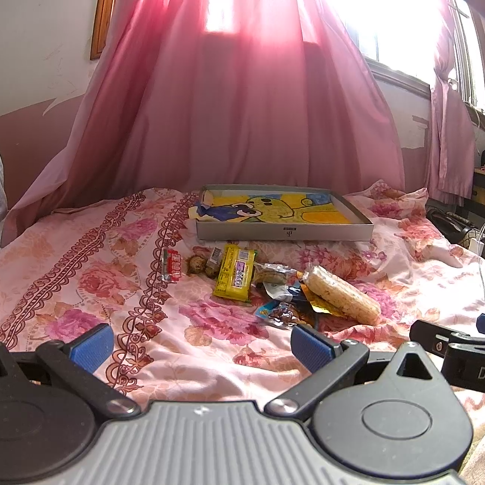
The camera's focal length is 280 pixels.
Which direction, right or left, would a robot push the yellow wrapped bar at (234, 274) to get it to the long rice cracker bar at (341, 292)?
Right.

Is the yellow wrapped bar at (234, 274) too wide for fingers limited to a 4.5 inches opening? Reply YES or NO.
NO.

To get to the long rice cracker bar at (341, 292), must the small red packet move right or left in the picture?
Right.

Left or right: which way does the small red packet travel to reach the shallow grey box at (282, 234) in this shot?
Right.

